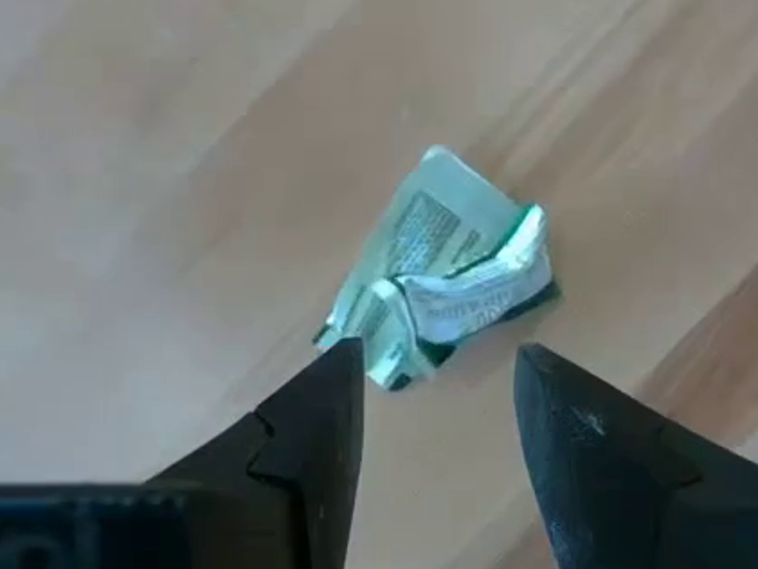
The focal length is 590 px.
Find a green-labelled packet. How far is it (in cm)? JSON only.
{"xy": [449, 276], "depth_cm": 15.9}
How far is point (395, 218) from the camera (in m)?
0.156
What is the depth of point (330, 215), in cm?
15.4
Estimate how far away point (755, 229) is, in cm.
17.2
